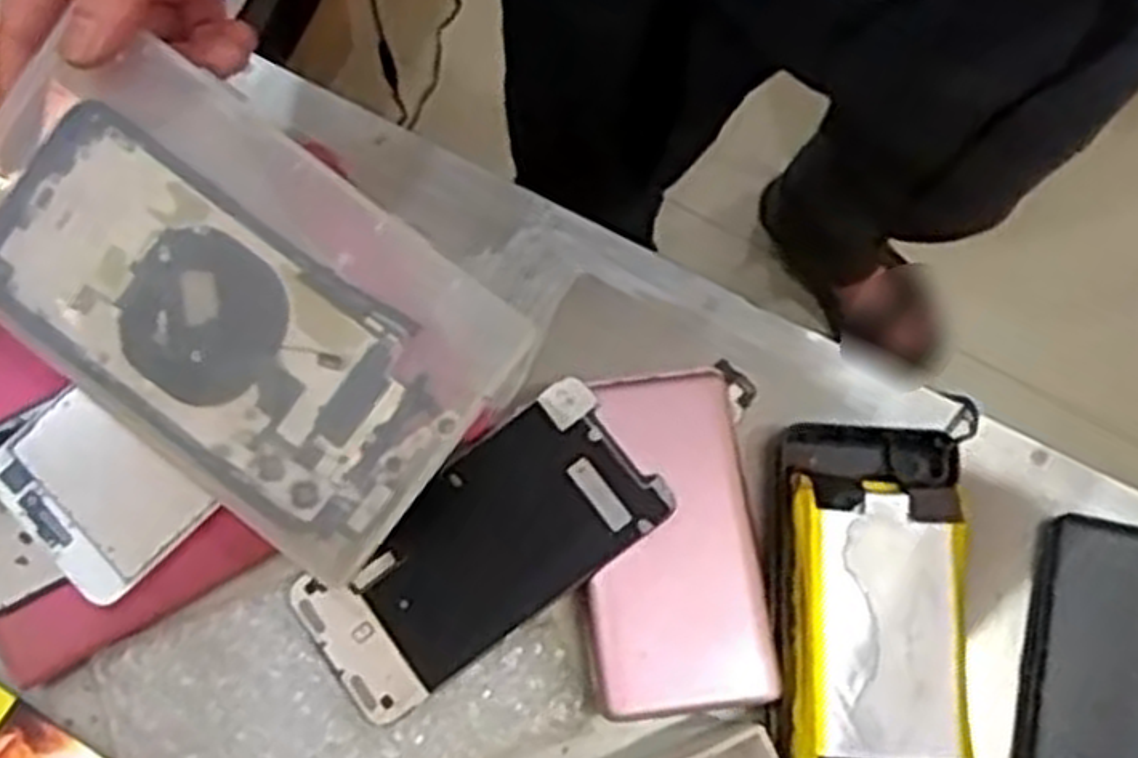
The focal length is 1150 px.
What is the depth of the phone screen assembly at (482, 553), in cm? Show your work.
Endpoints: (328, 663), (619, 445)
True span ≈ 13.9 cm
Apparent span = √((619 - 328)² + (663 - 445)²) = 364 px
Depth = focal length × true span / apparent span = 1150 × 13.9 / 364 = 43.9 cm
